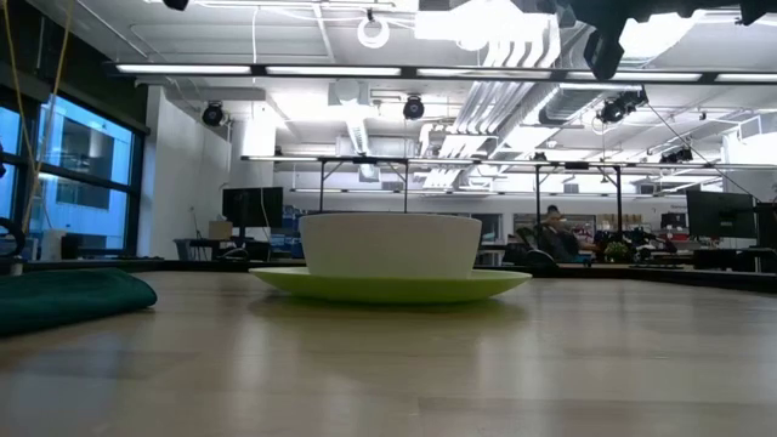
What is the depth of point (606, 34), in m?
0.408
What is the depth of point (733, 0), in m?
0.389
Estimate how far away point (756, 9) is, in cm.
38.5
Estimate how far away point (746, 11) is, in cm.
39.7
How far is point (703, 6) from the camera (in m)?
0.396
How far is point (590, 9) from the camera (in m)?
0.395
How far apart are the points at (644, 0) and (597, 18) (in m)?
0.042
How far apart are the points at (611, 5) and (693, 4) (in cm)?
7.3
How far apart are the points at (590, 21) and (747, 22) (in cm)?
15.6
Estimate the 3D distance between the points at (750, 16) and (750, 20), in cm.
0.4
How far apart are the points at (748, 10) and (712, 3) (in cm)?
4.0
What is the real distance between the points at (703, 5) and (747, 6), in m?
0.045
